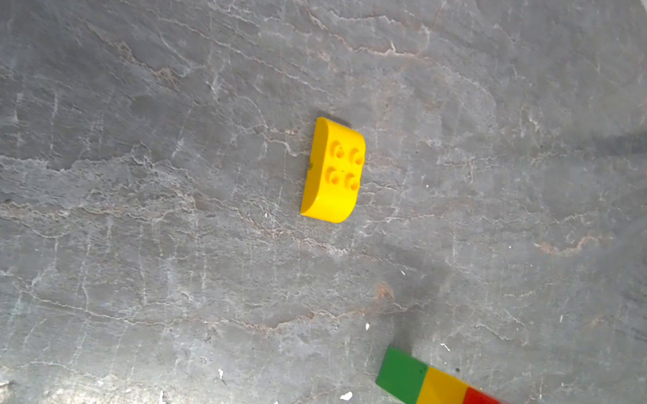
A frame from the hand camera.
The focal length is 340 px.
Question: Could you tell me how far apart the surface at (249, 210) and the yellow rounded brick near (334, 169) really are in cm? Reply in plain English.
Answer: Between the surface at (249, 210) and the yellow rounded brick near (334, 169), the distance is 6.0 cm.

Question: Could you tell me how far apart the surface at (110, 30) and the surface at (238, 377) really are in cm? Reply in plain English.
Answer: Between the surface at (110, 30) and the surface at (238, 377), the distance is 20.4 cm.

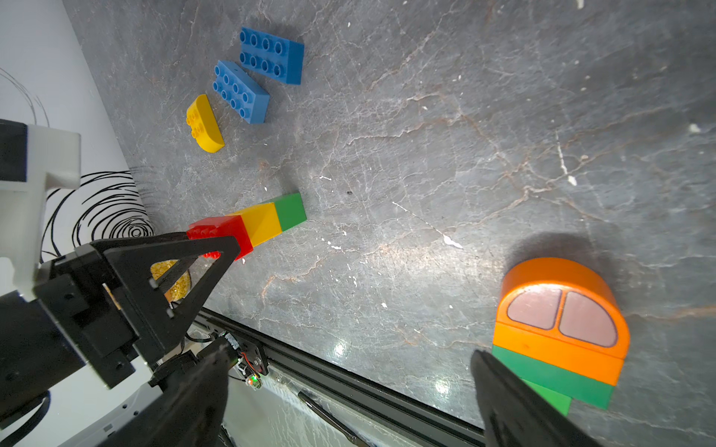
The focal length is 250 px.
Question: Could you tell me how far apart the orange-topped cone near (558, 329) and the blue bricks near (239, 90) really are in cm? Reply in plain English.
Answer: Between the orange-topped cone near (558, 329) and the blue bricks near (239, 90), the distance is 32.7 cm.

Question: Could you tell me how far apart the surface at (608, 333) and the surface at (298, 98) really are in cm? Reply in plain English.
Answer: Between the surface at (608, 333) and the surface at (298, 98), the distance is 28.4 cm.

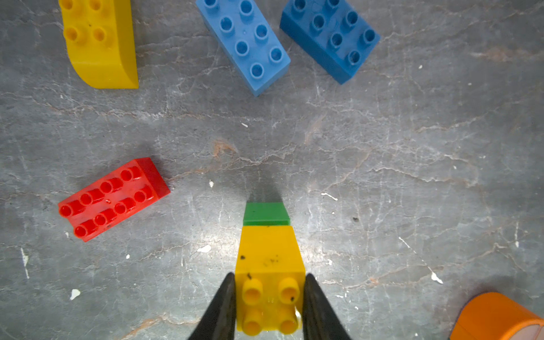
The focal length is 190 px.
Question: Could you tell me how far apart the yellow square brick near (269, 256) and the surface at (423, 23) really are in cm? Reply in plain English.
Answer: Between the yellow square brick near (269, 256) and the surface at (423, 23), the distance is 20.1 cm.

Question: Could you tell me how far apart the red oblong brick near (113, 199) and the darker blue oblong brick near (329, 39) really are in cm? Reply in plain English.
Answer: Between the red oblong brick near (113, 199) and the darker blue oblong brick near (329, 39), the distance is 18.3 cm.

